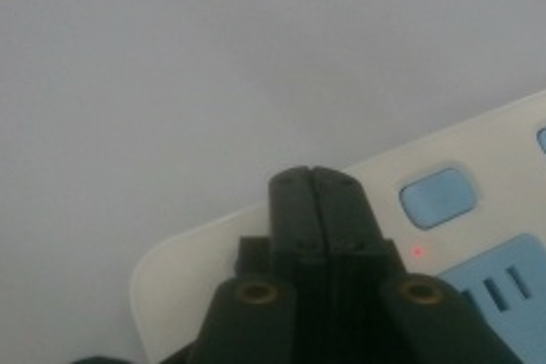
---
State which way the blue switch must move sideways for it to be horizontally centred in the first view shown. Left
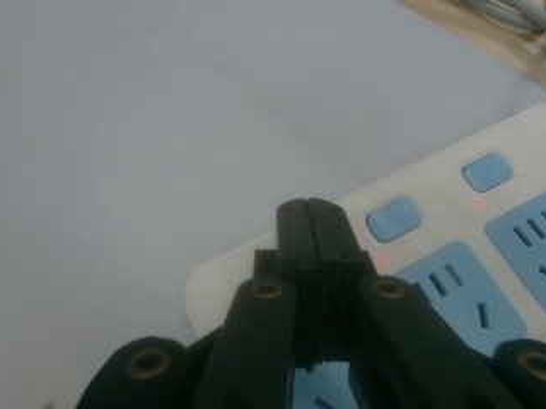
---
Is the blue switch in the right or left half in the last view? Right
